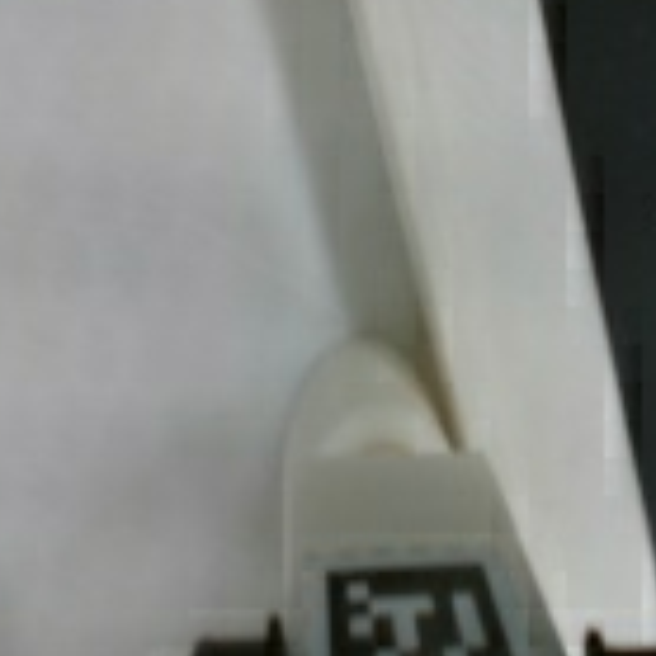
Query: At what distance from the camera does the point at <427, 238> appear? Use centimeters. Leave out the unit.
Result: 12.0
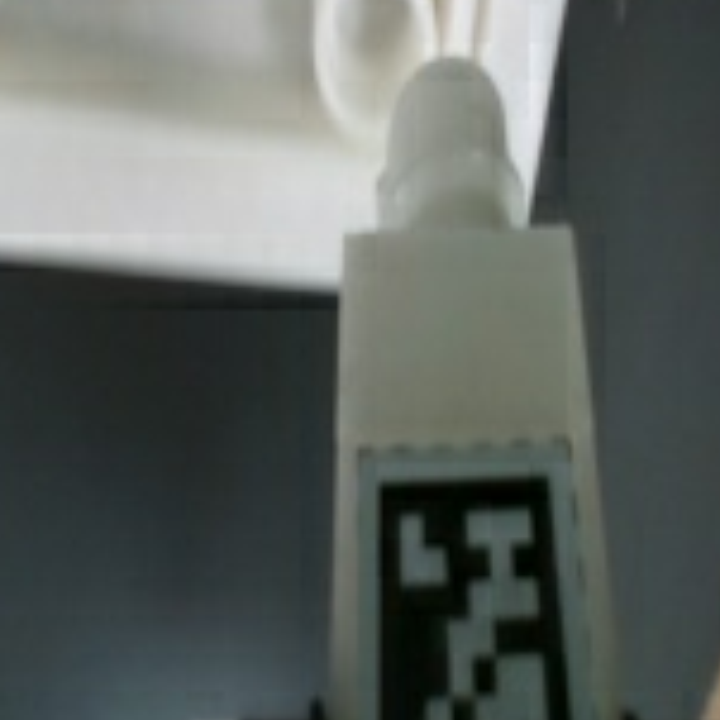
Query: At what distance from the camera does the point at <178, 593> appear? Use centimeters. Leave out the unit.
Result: 30.9
